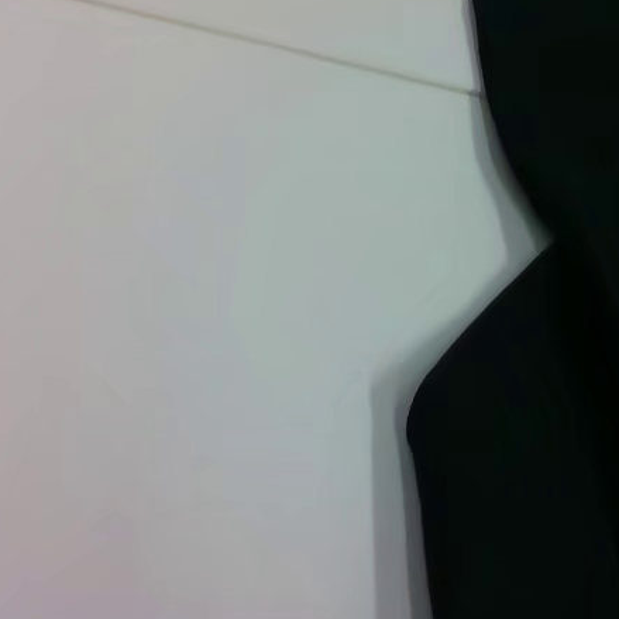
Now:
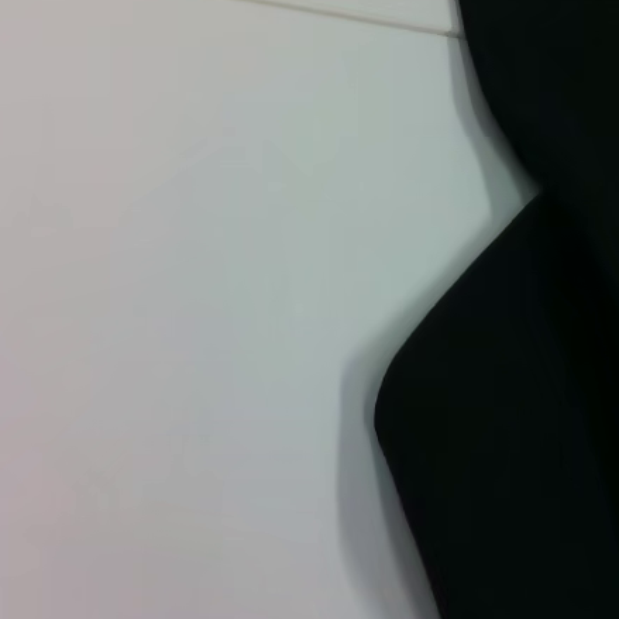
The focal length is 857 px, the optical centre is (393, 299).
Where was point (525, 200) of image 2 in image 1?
[540, 247]
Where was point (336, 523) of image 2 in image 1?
[370, 529]
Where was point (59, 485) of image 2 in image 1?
[127, 480]
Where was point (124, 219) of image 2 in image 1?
[183, 244]
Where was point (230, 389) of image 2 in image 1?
[276, 403]
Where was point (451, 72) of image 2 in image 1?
[473, 128]
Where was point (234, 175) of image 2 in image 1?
[280, 210]
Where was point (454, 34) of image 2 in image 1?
[476, 94]
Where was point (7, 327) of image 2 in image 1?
[80, 336]
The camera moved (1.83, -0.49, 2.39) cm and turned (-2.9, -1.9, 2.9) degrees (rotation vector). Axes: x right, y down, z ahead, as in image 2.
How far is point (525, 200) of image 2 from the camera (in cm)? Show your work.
In image 1: (540, 247)
Lens distortion: small
Corrected for the turn = (540, 247) rotated by (2.9, 1.9, -2.9) degrees = (566, 195)
Shift in x = 566 - 525 = 41 px
Pixels from centre = 566 - 393 = 173 px
Depth = (focal length * move right - pixels from centre * move ahead) / shift = (857 * 1.83 - 173 * 2.39) / 41 = (1568.31 - 413.47) / 41 = 1154.84 / 41 = 28.2 cm
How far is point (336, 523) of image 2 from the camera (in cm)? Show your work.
In image 1: (370, 529)
Lens distortion: small
Corrected for the turn = (370, 529) rotated by (2.9, 1.9, -2.9) degrees = (409, 483)
Shift in x = 409 - 336 = 73 px
Pixels from centre = 409 - 393 = 16 px
Depth = (focal length * move right - pixels from centre * move ahead) / shift = (857 * 1.83 - 16 * 2.39) / 73 = (1568.31 - 38.24) / 73 = 1530.07 / 73 = 21.0 cm
